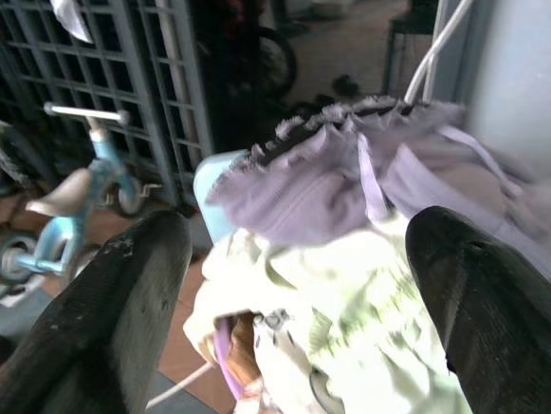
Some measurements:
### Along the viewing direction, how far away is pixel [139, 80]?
About 104.6 centimetres

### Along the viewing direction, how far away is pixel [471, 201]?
About 22.2 centimetres

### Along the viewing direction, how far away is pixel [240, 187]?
About 27.6 centimetres

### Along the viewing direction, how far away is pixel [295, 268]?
About 27.6 centimetres

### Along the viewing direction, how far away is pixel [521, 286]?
About 6.3 centimetres

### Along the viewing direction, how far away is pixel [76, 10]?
About 102.7 centimetres

